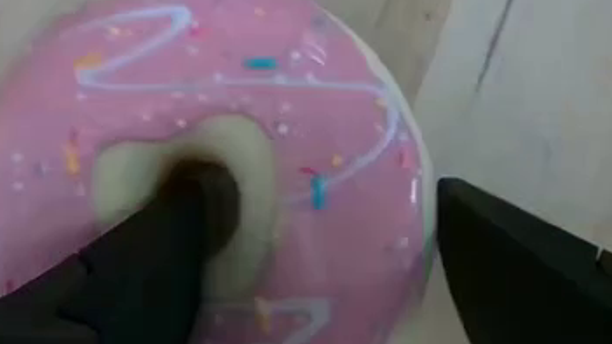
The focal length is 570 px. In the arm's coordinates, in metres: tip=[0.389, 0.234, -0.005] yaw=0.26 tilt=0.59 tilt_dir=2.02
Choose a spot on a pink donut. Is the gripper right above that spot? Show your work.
Pink donut: pixel (199, 191)
Going straight down, the gripper lands at: (335, 212)
Offset right in the image: about -0.022 m
Offset up in the image: about 0.003 m
Image right, in the arm's axes = (cos(yaw), sin(yaw)) = (cos(0.26), sin(0.26)) = (0.966, 0.257)
Image up, in the arm's axes = (-sin(yaw), cos(yaw)) = (-0.257, 0.966)
Move = offset right * image right + offset up * image up = -0.022 * (0.966, 0.257) + 0.003 * (-0.257, 0.966) = (-0.022, -0.003) m
Target = tip + move = (0.389, 0.234) + (-0.022, -0.003) = (0.367, 0.231) m
Distance to move = sqrt((-0.022)^2 + (-0.003)^2) = 0.022 m
Lined up (within 0.02 m)? 0.022 >= 0.02, so no
